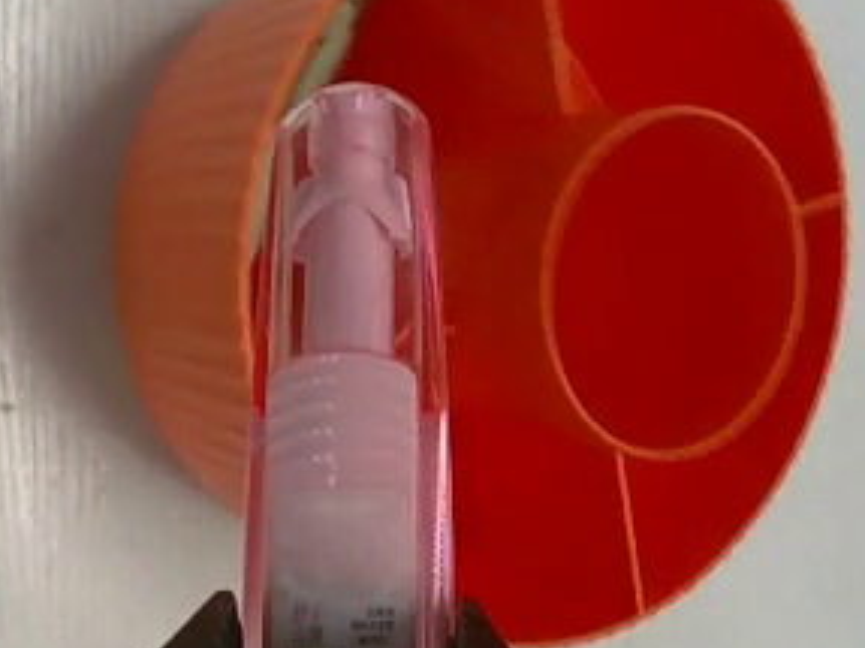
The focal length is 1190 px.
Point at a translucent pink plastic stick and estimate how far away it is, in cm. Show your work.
Position in the image: (351, 411)
Endpoints: (254, 424), (447, 424)
Span in pixels = 447 - 254 = 193 px
Real span ≈ 2.3 cm
Distance from the camera = focal length × real span / span in pixels = 1190 × 2.3 / 193 = 14.2 cm
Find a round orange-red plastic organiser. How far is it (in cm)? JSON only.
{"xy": [637, 290], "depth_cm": 25.3}
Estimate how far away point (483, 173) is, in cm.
21.7
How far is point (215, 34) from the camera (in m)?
0.23
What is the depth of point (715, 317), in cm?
23.8
